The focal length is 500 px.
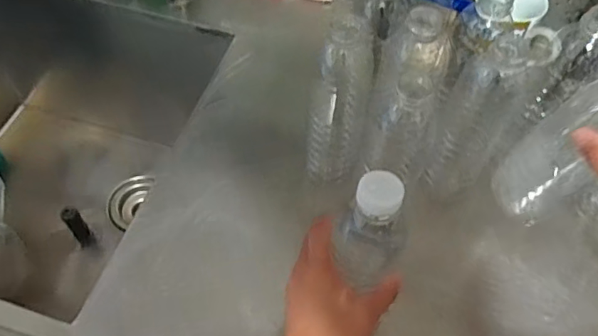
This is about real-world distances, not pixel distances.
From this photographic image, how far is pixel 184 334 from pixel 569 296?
0.39 m

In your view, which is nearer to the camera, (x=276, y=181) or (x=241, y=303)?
(x=241, y=303)

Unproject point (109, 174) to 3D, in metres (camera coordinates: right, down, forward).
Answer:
(-0.407, 0.013, 1.075)

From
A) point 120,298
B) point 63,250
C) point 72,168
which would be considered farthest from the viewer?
point 72,168

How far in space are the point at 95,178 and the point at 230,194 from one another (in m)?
0.60

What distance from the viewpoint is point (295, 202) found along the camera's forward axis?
0.56 m

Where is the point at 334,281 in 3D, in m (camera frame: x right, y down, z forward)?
(0.027, 0.087, 0.384)

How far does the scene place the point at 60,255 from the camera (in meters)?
0.89

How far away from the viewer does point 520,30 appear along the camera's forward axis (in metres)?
0.60

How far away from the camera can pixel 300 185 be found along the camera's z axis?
1.863 ft

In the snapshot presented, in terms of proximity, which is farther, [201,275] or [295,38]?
[295,38]

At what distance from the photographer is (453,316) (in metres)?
0.51

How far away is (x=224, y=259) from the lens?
526 millimetres

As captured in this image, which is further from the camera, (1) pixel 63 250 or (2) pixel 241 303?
(1) pixel 63 250

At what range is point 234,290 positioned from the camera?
512 millimetres

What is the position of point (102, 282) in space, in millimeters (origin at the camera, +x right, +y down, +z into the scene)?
(-197, 115, 501)

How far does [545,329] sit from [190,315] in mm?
355

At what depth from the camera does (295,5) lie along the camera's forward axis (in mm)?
736

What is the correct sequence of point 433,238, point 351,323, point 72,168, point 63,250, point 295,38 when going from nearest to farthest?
point 351,323 < point 433,238 < point 295,38 < point 63,250 < point 72,168

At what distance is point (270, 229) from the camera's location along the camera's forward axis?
54.4cm

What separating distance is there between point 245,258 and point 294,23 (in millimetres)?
354

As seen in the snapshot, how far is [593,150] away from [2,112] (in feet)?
3.51

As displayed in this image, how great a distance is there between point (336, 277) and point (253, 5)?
1.606ft
